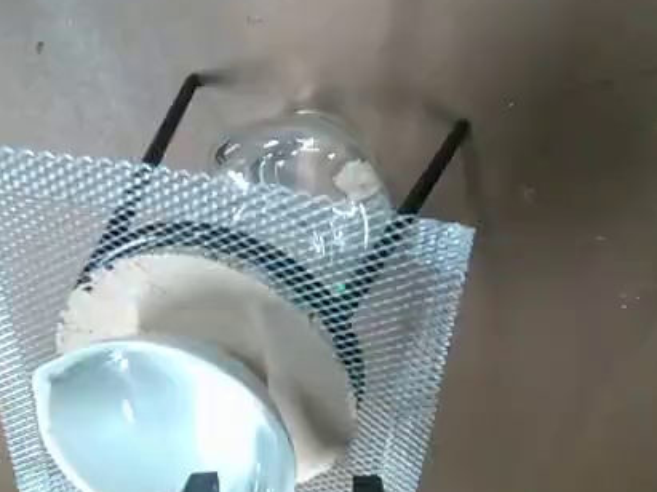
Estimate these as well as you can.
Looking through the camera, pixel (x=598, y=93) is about 23 cm away.
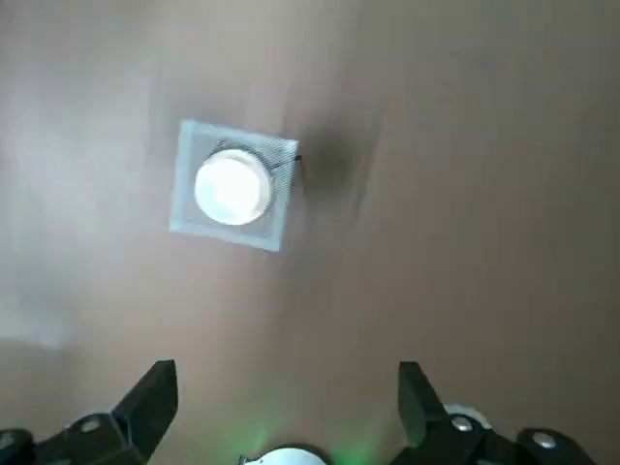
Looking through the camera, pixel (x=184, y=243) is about 57 cm away.
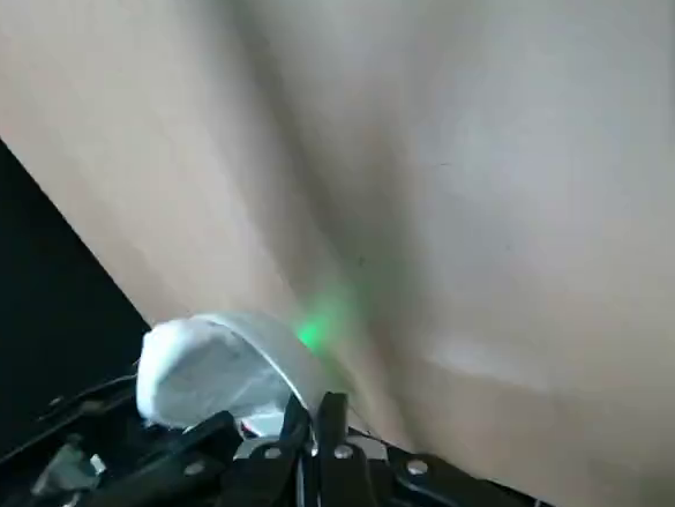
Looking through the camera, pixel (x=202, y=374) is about 16 cm away.
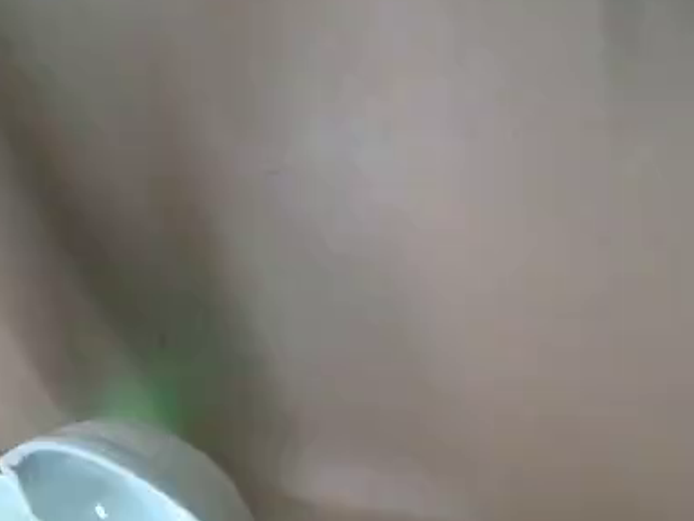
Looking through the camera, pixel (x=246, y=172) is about 40 cm away.
